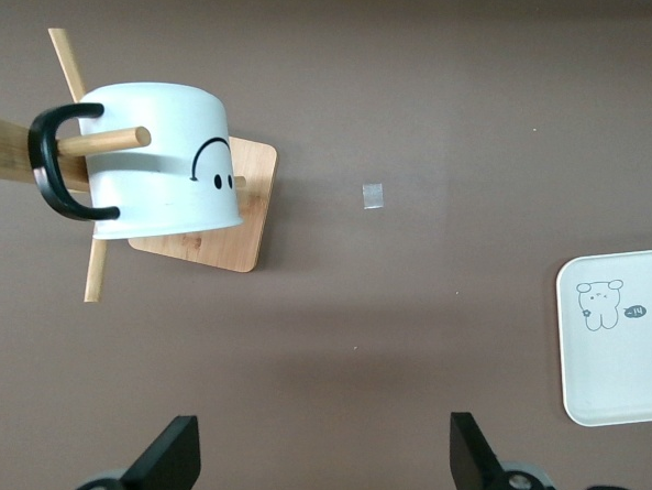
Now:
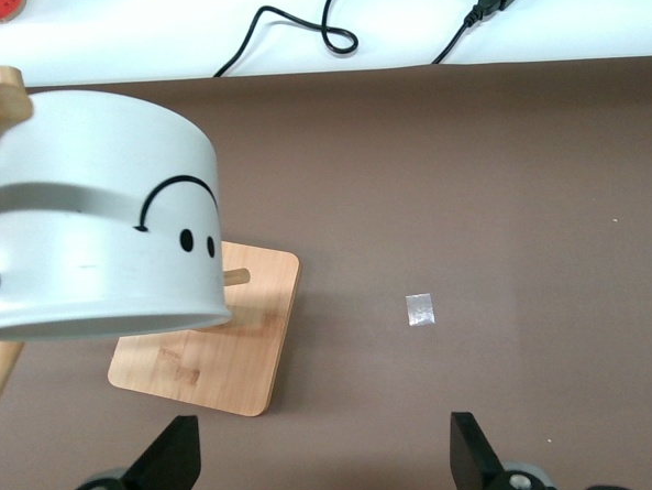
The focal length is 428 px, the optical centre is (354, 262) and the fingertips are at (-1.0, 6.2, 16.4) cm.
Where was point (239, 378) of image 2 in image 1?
[232, 244]
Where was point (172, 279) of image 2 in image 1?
[213, 208]
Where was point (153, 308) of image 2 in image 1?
[206, 225]
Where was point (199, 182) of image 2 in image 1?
[220, 139]
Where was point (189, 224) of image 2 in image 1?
[218, 170]
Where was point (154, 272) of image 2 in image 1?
[203, 204]
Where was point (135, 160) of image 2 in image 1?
[185, 134]
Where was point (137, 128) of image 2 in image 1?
[184, 111]
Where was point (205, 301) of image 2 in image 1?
[231, 218]
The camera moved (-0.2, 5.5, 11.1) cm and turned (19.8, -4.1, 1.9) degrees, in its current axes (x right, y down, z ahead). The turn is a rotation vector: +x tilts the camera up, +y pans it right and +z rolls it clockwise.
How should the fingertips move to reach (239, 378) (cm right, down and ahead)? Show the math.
Same point in image 1: (232, 244)
Lens distortion: small
Corrected for the turn = (232, 244) rotated by (-19.8, 4.1, -1.9) degrees = (262, 399)
Parallax in x = 262 − 239 = 23 px
Pixels from centre = 262 − 354 = -92 px
Depth = (focal length × move right − pixels from centre × move ahead) / parallax = (428 × (-0.2) − (-92) × 11.1) / 23 = (-85.6 − (-1021.2)) / 23 = 935.6 / 23 = 40.7 cm
Right of the camera = (x − centre x) × depth / focal length = (239 − 354) × 40.7 / 428 = -10.9 cm
Down from the camera = (y − centre y) × depth / focal length = (378 − 262) × 40.7 / 428 = 11.0 cm
From the fingertips = (right, down, depth) − fingertips = (-10.9, 11.0, 40.7) − (-1.0, 6.2, 16.4) = (-9.9, 4.8, 24.3) cm
Is that point where the fingertips would close? no
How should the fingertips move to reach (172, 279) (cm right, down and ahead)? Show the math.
Same point in image 1: (213, 208)
Lens distortion: small
Corrected for the turn = (213, 208) rotated by (-19.8, 4.1, -1.9) degrees = (245, 362)
Parallax in y = 362 − 279 = 83 px
Pixels from centre = 362 − 262 = 100 px
Depth = (focal length × move down − pixels from centre × move ahead) / parallax = (428 × 5.5 − 100 × 11.1) / 83 = (2354 − 1110) / 83 = 1244 / 83 = 15.0 cm
Right of the camera = (x − centre x) × depth / focal length = (172 − 354) × 15.0 / 428 = -6.4 cm
Down from the camera = (y − centre y) × depth / focal length = (279 − 262) × 15.0 / 428 = 0.6 cm
From the fingertips = (right, down, depth) − fingertips = (-6.4, 0.6, 15.0) − (-1.0, 6.2, 16.4) = (-5.4, -5.6, -1.4) cm
Is that point where the fingertips would close? no
